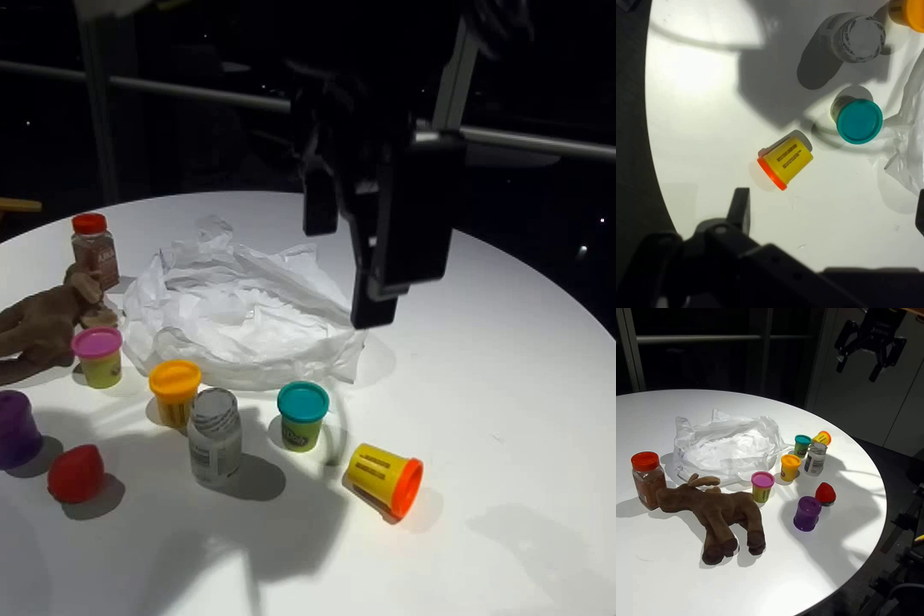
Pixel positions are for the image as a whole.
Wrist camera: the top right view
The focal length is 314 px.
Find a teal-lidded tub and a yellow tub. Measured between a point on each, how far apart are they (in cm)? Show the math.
Teal-lidded tub: at (858, 119), depth ≈ 34.7 cm
Yellow tub: at (788, 160), depth ≈ 36.2 cm
Gap across the image ≈ 8.9 cm
Depth gap = 36.2 − 34.7 = 1.5 cm
Straight-line distance = √(gap across the image² + depth gap²) = √(8.9² + 1.5²) = 9.0 cm
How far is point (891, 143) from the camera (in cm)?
41.7
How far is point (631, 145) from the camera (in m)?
1.167
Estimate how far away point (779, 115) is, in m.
0.391
